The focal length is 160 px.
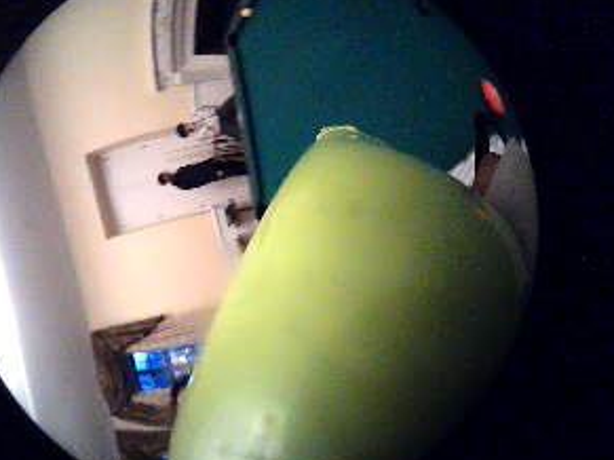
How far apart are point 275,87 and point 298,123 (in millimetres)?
214

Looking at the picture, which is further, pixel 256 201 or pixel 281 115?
pixel 256 201

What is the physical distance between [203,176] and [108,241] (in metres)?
2.066

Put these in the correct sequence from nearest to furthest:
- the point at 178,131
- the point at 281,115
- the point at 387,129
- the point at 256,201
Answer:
the point at 387,129
the point at 281,115
the point at 256,201
the point at 178,131

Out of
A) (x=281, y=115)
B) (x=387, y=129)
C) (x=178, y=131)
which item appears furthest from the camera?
(x=178, y=131)

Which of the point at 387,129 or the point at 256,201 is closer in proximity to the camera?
the point at 387,129

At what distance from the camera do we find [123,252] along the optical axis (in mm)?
1515

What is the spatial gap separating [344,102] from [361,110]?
0.055 meters

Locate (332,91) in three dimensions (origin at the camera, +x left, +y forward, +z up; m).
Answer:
(-0.091, 0.350, 0.352)

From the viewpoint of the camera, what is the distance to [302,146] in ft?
1.697

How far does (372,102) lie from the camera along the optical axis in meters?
0.293

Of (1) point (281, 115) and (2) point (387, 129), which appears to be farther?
(1) point (281, 115)

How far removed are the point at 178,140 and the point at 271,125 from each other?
255.0 centimetres

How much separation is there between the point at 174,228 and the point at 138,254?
0.790 meters

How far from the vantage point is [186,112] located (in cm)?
166.3

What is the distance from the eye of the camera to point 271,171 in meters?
0.737

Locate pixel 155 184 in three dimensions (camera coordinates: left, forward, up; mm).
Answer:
(2432, 1850, 772)

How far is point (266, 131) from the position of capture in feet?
2.144

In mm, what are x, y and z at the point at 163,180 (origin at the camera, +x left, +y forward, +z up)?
(1953, 1634, 719)

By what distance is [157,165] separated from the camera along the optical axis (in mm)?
1801

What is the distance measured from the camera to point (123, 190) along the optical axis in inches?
59.37

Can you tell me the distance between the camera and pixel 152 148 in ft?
5.527

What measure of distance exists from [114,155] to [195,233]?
207.1 cm
